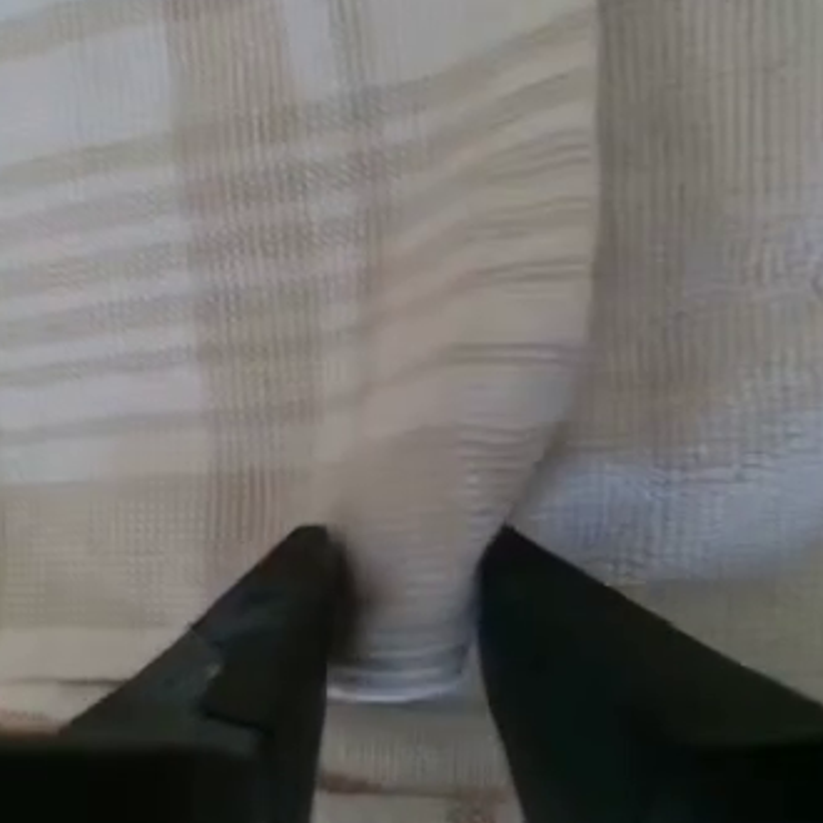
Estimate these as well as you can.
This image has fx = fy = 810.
Query: Are you pointing at the cloth near (73,280) closely enough that the miss is under 3 centimetres?
Result: No
Query: remaining TCP advance to the cloth near (73,280) in centimeters? Just the number.
Result: 2.6
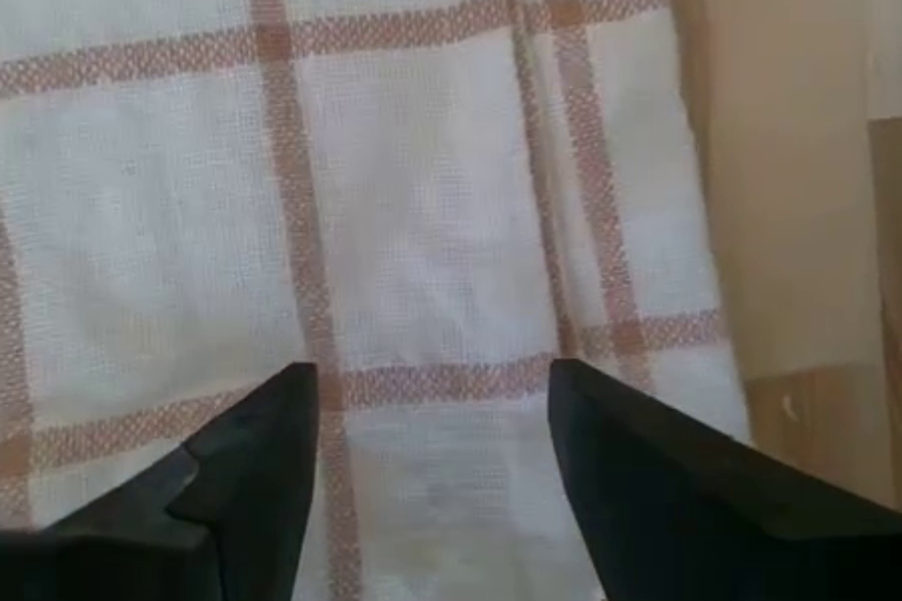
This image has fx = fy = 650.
Query: Are you pointing at the cloth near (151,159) closely enough that the miss is under 3.9 centimetres?
Result: No
Query: remaining TCP advance to the cloth in centimeters? Just the number.
Result: 2.4
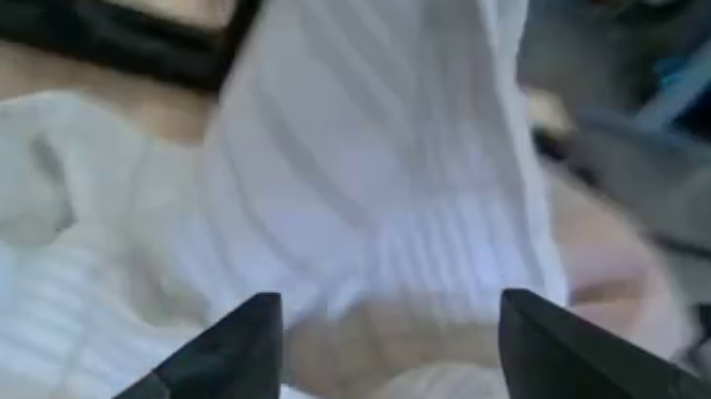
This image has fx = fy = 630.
Query: remaining TCP advance to the white towel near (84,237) in centimeters? Just the number.
Result: 20.3
